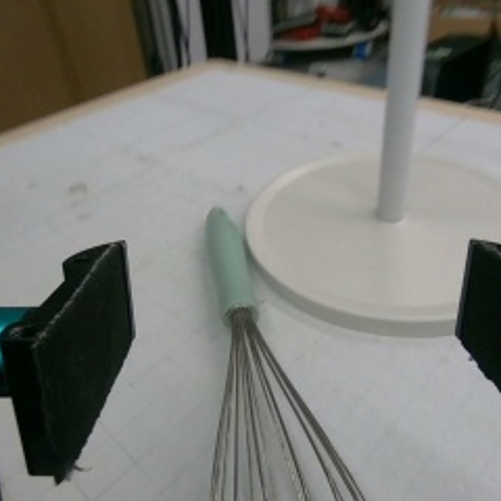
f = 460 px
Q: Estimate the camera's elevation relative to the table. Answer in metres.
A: 0.197 metres
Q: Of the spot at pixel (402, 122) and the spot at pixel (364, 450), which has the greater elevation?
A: The spot at pixel (402, 122)
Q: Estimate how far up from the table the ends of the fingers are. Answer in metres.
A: 0.124 metres
